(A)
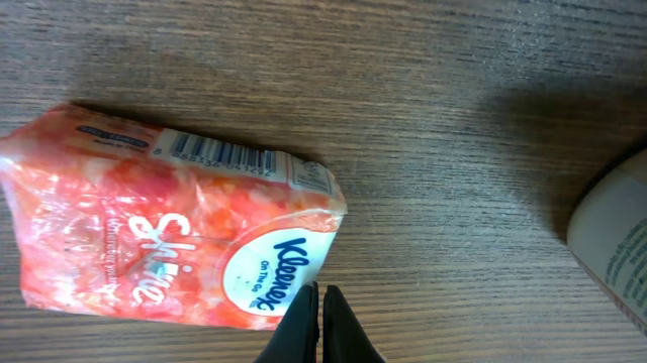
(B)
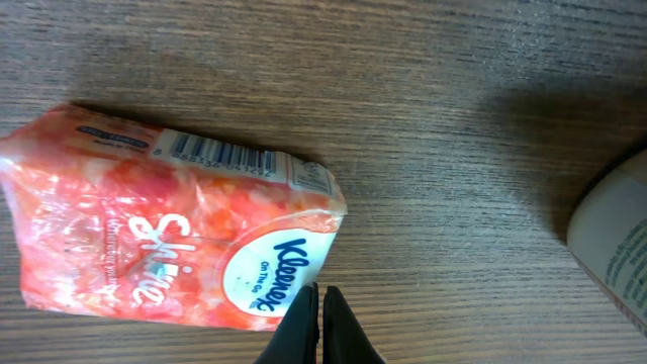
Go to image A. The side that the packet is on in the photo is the left.
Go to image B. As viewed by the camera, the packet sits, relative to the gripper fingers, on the left.
